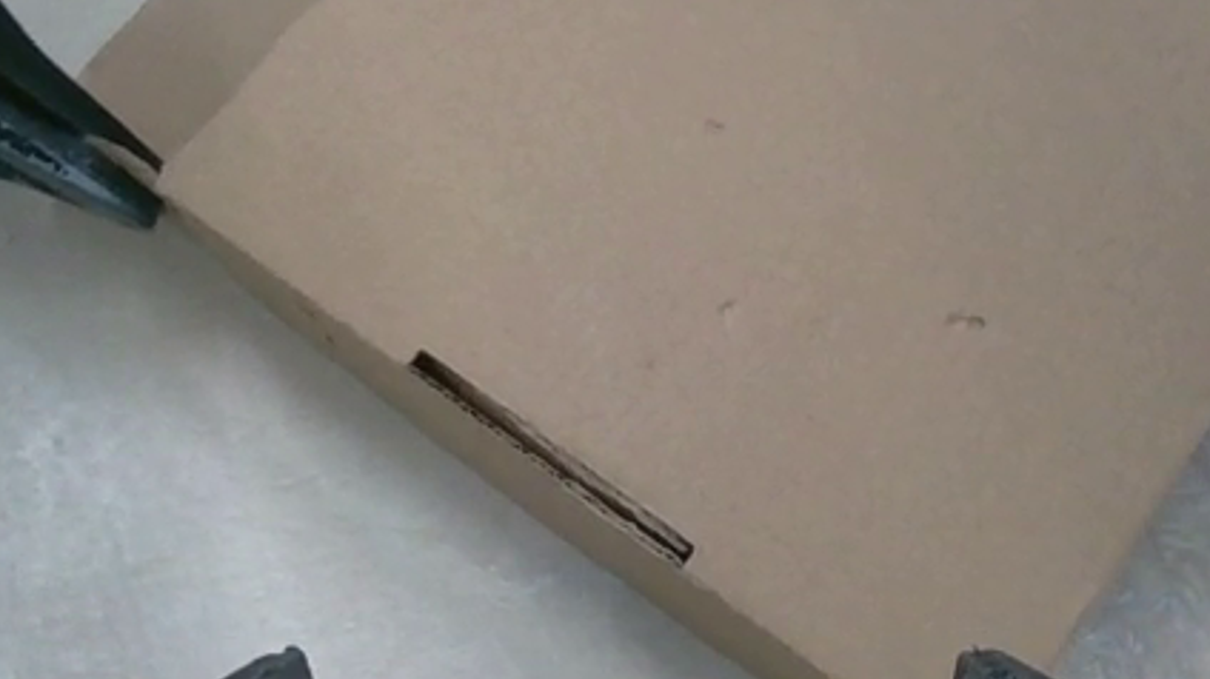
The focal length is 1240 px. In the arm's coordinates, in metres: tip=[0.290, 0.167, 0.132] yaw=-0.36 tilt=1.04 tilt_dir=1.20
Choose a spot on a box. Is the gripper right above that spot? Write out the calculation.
Box: pixel (774, 92)
Spot straight below the gripper: (636, 673)
Offset right in the image ≈ 0.025 m
Offset up in the image ≈ 0.103 m
Image right, in the arm's axes = (cos(yaw), sin(yaw)) = (cos(-0.36), sin(-0.36)) = (0.936, -0.352)
Image up, in the arm's axes = (-sin(yaw), cos(yaw)) = (0.352, 0.936)
Move = offset right · image right + offset up · image up = 0.025 · (0.936, -0.352) + 0.103 · (0.352, 0.936) = (0.060, 0.088) m
New position = tip + move = (0.290, 0.167) + (0.060, 0.088) = (0.350, 0.255) m
Length of the move = √(0.060² + 0.088²) = 0.107 m
Lined up (within 0.02 m)? 0.107 ≥ 0.02, so no
